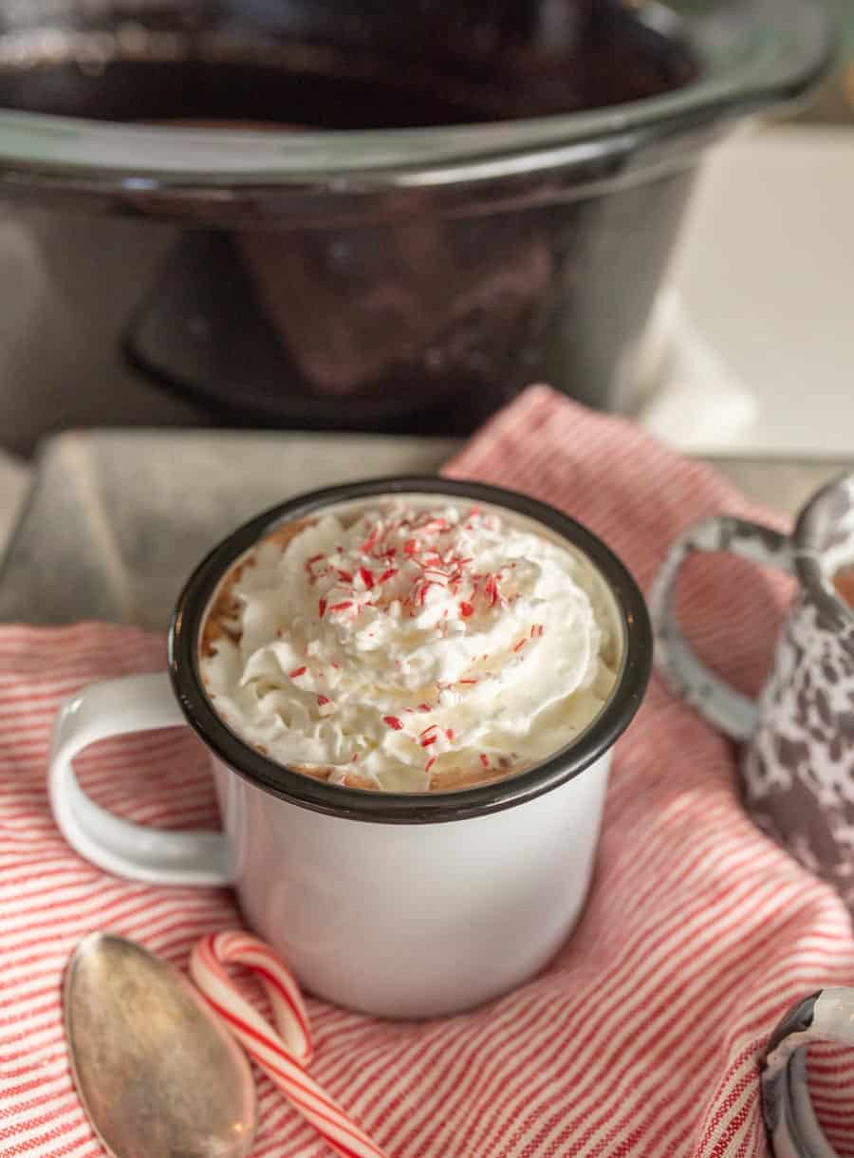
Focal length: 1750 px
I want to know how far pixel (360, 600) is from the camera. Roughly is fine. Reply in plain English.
31 centimeters or so.
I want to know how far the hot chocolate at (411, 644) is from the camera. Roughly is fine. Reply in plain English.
31 centimeters or so.
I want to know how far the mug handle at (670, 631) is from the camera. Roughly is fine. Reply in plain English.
39 centimeters or so.
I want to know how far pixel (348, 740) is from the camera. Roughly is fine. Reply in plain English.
30 centimeters or so.
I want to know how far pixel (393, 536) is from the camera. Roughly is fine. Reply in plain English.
33 centimeters or so.
